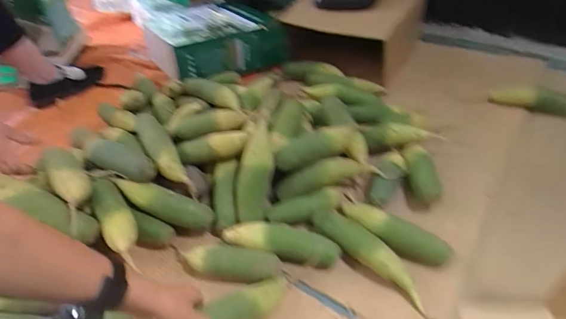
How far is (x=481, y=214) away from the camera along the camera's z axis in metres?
0.777

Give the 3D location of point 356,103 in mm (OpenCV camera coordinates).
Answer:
(201, -152, 1021)

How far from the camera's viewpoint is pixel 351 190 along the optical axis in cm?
85.7

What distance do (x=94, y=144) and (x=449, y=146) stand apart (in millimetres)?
824

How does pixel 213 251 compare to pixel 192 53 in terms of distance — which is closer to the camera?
pixel 213 251

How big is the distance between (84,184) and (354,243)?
510 millimetres

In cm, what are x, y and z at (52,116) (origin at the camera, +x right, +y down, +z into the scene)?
(-70.8, -13.3, 115.4)

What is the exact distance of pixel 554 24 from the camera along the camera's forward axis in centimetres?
129.3

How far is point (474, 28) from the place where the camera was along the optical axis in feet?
4.371

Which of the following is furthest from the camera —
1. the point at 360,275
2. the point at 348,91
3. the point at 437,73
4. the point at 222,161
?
the point at 437,73

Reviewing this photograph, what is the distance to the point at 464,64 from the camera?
1.280 meters

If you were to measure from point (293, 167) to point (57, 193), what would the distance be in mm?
453

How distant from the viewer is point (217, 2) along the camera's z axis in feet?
4.822

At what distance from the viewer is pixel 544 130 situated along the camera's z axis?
0.855 meters

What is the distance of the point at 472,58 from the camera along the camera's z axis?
1.293 meters

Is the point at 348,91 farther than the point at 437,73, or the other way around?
the point at 437,73

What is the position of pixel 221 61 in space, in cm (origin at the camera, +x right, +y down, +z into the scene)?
(-19.1, -30.4, 116.1)

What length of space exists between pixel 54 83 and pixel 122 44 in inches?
15.64

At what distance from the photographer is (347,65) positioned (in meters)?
1.313

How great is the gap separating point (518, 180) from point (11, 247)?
2.885 feet

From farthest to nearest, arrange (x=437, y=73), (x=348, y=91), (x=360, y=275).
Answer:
(x=437, y=73) > (x=348, y=91) > (x=360, y=275)

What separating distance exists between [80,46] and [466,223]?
4.822 feet

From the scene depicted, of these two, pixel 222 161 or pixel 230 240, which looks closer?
pixel 230 240
